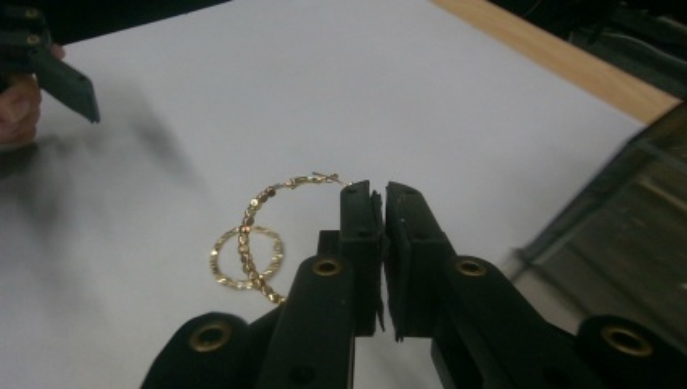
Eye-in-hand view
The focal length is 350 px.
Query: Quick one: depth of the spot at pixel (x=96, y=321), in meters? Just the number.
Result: 0.193
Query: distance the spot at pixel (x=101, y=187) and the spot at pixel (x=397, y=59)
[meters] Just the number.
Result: 0.274
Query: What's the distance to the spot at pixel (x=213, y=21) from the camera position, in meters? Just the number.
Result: 0.378
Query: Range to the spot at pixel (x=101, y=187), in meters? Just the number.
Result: 0.246
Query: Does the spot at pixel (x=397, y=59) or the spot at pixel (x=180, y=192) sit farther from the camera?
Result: spot at pixel (x=397, y=59)
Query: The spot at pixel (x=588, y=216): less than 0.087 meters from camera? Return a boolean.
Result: False
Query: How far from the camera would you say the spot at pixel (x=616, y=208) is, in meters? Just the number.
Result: 0.150
